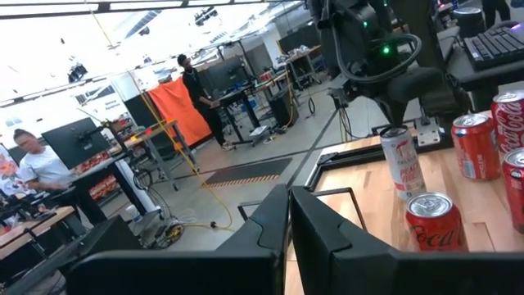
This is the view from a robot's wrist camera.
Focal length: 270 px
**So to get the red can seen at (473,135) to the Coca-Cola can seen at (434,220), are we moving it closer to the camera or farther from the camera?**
closer

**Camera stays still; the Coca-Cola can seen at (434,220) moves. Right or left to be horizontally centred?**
left

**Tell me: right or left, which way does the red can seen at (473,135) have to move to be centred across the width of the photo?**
left

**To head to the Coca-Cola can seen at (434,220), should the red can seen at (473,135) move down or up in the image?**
down

